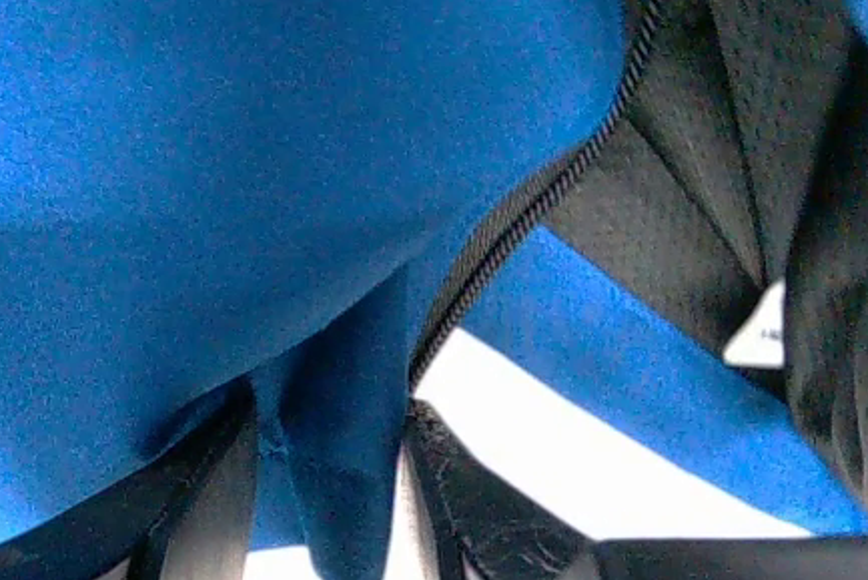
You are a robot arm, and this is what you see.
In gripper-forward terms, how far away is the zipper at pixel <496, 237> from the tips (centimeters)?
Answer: about 1.7 cm
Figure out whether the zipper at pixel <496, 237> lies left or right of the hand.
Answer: right
